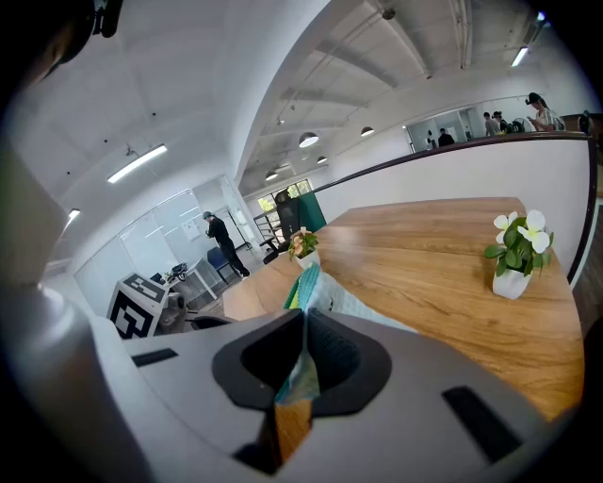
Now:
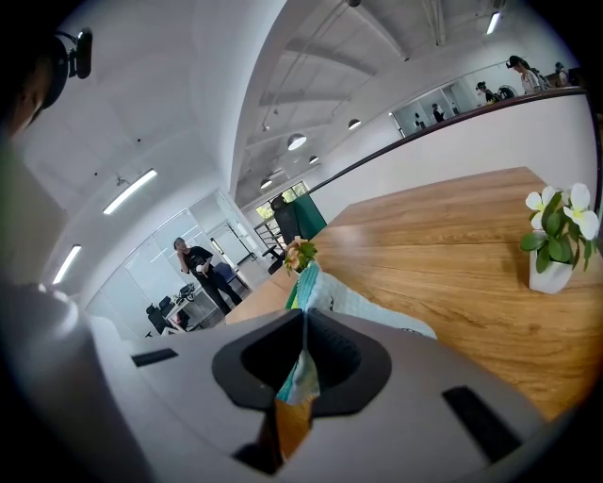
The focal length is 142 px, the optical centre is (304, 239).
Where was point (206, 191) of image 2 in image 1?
[212, 175]
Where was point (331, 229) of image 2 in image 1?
[330, 228]
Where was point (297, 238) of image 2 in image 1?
[302, 228]
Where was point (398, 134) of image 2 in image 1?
[408, 148]
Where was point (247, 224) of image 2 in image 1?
[247, 213]
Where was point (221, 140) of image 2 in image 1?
[236, 127]
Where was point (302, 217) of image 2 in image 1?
[304, 214]
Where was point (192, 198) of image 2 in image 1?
[197, 180]
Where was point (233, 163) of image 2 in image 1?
[243, 151]
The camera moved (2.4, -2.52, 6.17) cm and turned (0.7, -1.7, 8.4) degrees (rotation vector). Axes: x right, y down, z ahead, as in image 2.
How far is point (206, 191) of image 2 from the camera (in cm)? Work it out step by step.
In image 1: (212, 175)
Lens distortion: too large to triangulate
Depth: about 295.0 cm
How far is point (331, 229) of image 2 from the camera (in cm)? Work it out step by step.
In image 1: (330, 228)
Lens distortion: small
With the camera's turn undone = (330, 228) rotated by (-0.7, 1.7, -8.4) degrees = (333, 226)
Disparity in y = 226 - 229 = -3 px, too small to triangulate
Depth: about 75.5 cm
